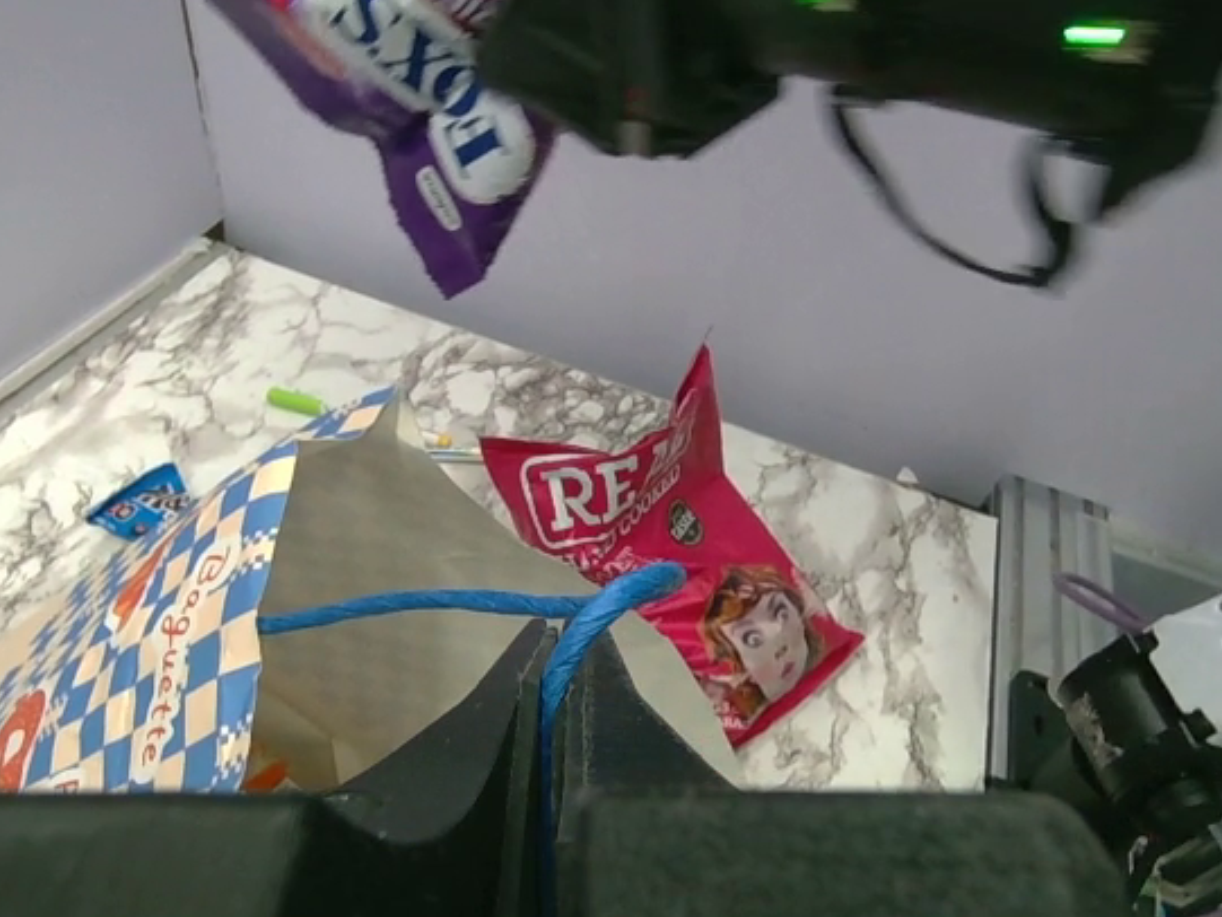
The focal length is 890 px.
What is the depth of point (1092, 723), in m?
0.46
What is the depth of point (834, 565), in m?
0.65
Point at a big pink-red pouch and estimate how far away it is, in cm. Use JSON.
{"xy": [748, 624], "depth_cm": 50.5}
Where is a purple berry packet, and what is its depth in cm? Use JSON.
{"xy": [367, 53], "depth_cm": 28.1}
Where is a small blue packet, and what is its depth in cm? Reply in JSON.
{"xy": [141, 504], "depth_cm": 54.7}
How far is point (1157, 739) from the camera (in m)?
0.42
